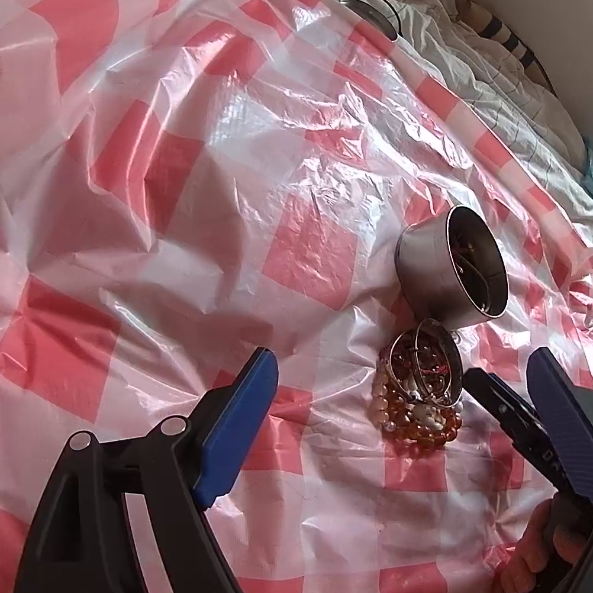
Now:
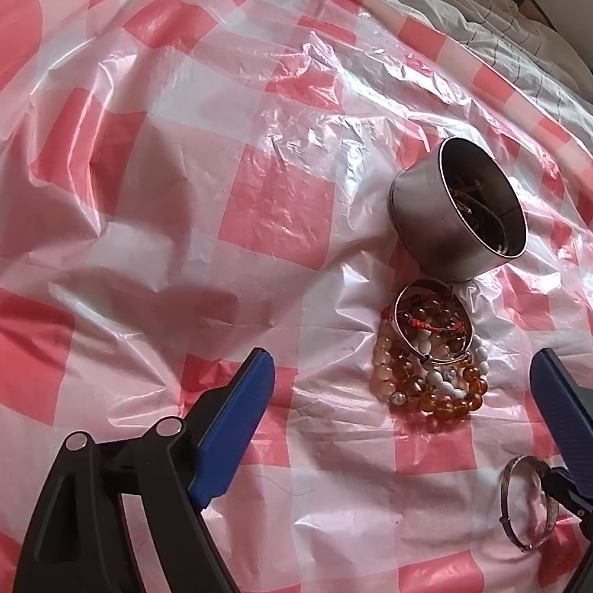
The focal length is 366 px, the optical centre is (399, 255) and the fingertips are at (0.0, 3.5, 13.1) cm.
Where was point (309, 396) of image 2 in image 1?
[322, 417]
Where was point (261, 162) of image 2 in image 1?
[301, 209]
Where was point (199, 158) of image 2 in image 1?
[250, 198]
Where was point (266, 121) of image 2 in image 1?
[306, 169]
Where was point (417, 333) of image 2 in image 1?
[408, 372]
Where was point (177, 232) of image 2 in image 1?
[227, 262]
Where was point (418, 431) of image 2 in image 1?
[403, 455]
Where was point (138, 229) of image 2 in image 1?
[189, 253]
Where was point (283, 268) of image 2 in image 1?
[311, 306]
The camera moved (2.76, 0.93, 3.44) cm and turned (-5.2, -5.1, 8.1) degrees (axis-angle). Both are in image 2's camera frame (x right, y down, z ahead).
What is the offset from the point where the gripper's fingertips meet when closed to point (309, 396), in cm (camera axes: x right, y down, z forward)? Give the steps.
In image 1: (322, 417)
Lens distortion: significant, but it mostly cancels in the depth
With the camera's turn undone = (322, 417) rotated by (5.2, 5.1, -8.1) degrees = (378, 384)
Parallax in x = 378 - 309 = 69 px
Pixels from centre = 378 - 399 = -21 px
Depth = (focal length × move right - pixels from centre × move ahead) / parallax = (366 × 2.76 - (-21) × 3.44) / 69 = (1010.16 - (-72.24)) / 69 = 1082.4 / 69 = 15.7 cm
Right of the camera ≈ -4.2 cm
Down from the camera ≈ 6.5 cm
Offset = (right, down, depth) - fingertips = (-4.2, 6.5, 15.7) - (0.0, 3.5, 13.1) = (-4.2, 3.0, 2.6) cm
Between the fingers? no
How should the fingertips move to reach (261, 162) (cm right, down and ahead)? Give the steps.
In image 1: (301, 209)
Lens distortion: too large to triangulate
Depth ≈ 17.6 cm
Right of the camera ≈ -7.2 cm
Down from the camera ≈ -4.8 cm
Offset = (right, down, depth) - fingertips = (-7.2, -4.8, 17.6) - (0.0, 3.5, 13.1) = (-7.2, -8.3, 4.5) cm
Between the fingers? no
